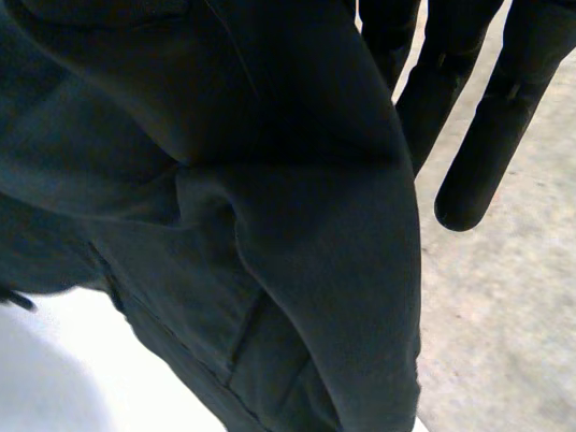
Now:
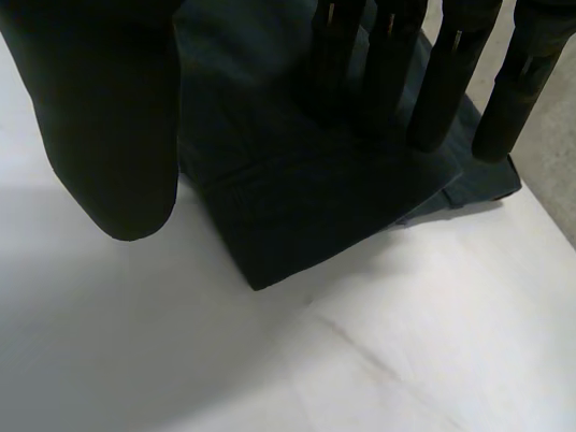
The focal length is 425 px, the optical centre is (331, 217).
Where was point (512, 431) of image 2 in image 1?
out of view
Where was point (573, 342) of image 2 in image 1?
out of view
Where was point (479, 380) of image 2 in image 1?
out of view
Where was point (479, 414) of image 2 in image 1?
out of view
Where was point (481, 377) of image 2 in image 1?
out of view
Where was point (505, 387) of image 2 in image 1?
out of view
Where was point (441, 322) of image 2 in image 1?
out of view
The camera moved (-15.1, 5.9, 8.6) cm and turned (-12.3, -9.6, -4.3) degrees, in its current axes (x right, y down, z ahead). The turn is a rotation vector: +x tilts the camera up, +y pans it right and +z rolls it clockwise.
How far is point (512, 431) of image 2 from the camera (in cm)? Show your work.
Match in image 1: out of view, so can't triangulate
Depth by eye ≈ 20.0 cm
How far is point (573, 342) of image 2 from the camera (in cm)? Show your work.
Match in image 1: out of view, so can't triangulate
Depth by eye ≈ 32.8 cm
